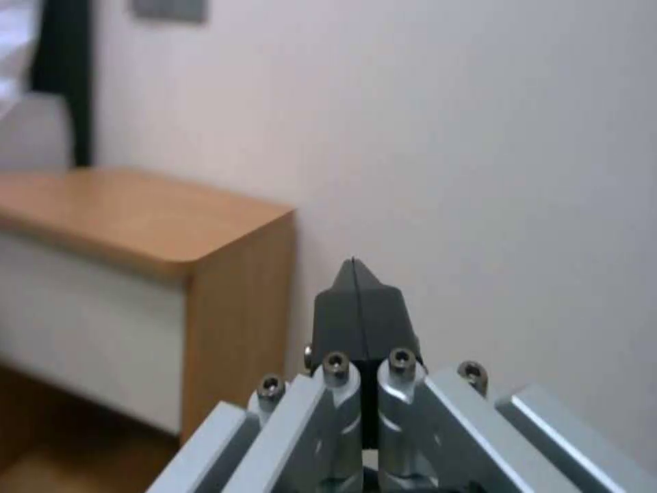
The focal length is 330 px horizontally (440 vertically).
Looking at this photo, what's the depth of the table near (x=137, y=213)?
18.0in
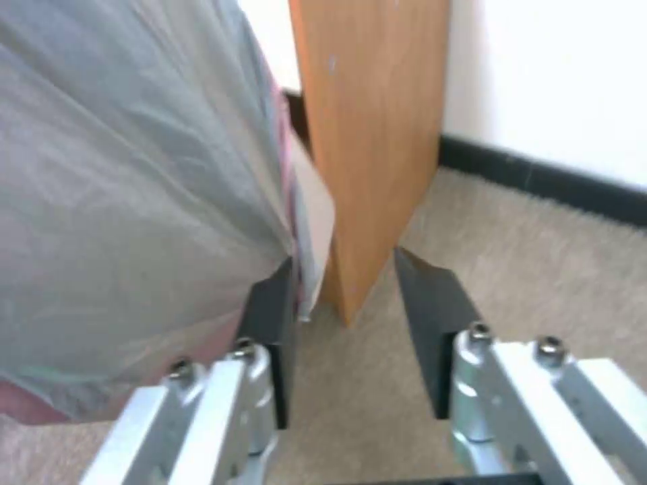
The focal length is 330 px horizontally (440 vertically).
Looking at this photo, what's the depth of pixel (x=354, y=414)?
17.2in
